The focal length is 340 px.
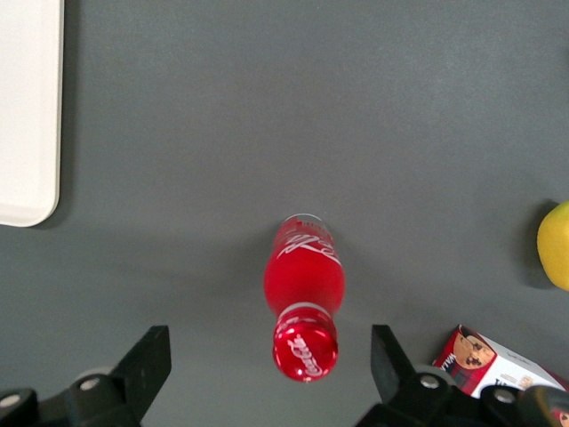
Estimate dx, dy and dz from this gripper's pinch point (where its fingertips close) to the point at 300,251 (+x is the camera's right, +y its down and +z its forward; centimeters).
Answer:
(1.7, -3.0, 5.6)

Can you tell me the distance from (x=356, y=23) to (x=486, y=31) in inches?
4.44

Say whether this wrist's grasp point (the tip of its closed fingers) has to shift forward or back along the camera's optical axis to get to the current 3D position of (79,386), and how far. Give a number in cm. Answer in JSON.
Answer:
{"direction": "back", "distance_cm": 5.8}

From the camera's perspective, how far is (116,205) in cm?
31.9

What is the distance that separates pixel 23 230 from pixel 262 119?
0.25 m

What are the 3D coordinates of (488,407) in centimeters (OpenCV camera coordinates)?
(5.0, 4.8, 8.5)

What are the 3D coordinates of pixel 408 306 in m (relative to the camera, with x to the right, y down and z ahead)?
(0.117, 0.091, 0.335)

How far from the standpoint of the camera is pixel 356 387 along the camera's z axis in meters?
0.35

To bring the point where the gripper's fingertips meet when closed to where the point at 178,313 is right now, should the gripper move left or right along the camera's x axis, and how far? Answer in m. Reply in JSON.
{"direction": "left", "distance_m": 0.100}

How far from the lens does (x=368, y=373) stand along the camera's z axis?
1.142ft

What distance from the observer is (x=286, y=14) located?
0.29 m

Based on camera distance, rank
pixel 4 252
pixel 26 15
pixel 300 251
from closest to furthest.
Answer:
pixel 300 251 < pixel 26 15 < pixel 4 252

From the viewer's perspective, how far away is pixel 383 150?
0.31 metres

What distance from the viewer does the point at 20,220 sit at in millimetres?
316

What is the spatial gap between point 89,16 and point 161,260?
22.3 cm

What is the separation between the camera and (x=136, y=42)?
0.29 metres

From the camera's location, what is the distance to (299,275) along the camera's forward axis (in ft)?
0.64

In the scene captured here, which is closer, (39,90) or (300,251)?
(300,251)

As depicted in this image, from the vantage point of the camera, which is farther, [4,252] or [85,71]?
[4,252]

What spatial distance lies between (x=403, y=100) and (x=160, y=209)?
9.52 inches

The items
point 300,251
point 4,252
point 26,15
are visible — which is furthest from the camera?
point 4,252

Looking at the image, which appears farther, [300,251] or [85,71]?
[85,71]

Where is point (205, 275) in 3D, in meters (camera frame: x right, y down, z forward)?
(-0.080, 0.059, 0.331)

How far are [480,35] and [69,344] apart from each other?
0.48 metres

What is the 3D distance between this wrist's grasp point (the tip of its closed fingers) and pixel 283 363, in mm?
15

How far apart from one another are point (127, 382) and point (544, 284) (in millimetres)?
374

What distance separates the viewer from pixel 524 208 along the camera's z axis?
317 millimetres
